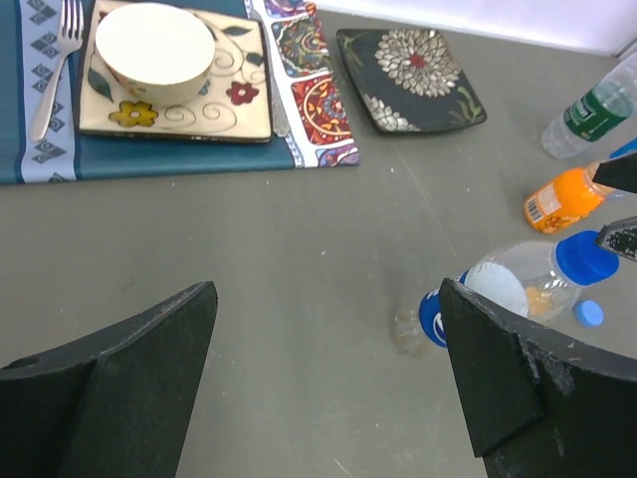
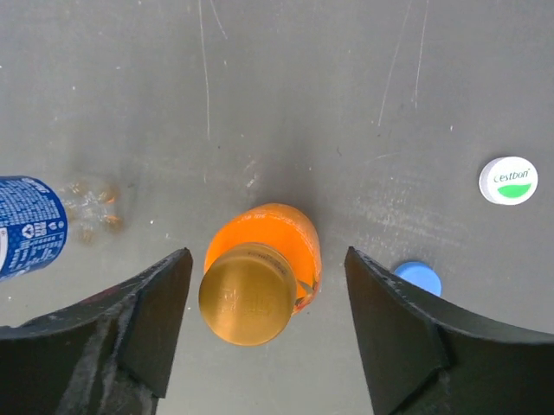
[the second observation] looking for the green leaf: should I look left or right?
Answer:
right
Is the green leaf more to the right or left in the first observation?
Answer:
left
